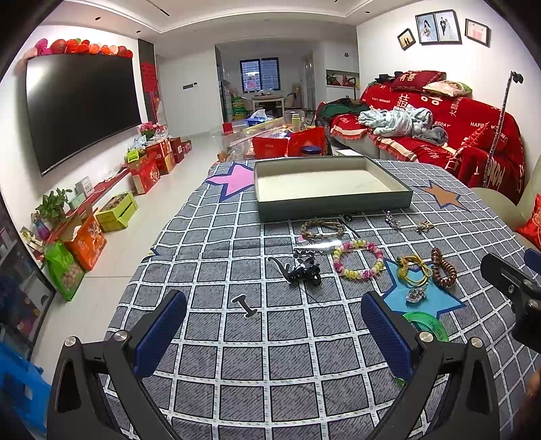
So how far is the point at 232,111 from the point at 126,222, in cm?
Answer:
Roughly 517 cm
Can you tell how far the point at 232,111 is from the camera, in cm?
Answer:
Roughly 531 cm
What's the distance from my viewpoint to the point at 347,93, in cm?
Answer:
Roughly 383 cm
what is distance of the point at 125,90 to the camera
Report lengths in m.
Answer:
Roughly 1.71 m
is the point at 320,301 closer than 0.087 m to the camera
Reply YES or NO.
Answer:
NO
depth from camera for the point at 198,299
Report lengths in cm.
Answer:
Roughly 22 cm
